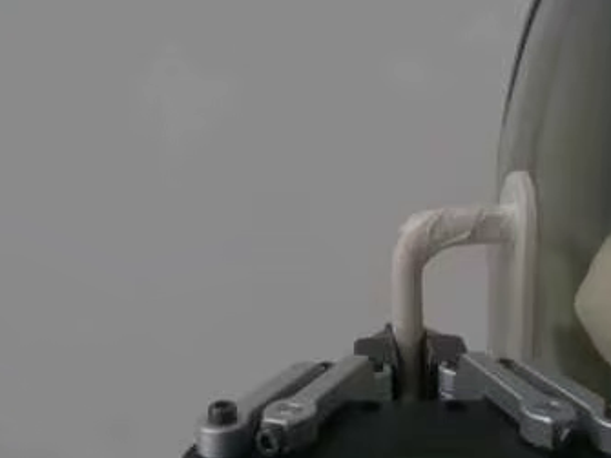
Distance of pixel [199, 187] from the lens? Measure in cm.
49.4 centimetres.

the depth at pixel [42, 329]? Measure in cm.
50.3 centimetres.

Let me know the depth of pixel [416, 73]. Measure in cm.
48.0 centimetres.

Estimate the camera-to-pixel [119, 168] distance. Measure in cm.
49.7 centimetres.

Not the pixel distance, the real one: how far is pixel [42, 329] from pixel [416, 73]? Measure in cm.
36.2 centimetres.

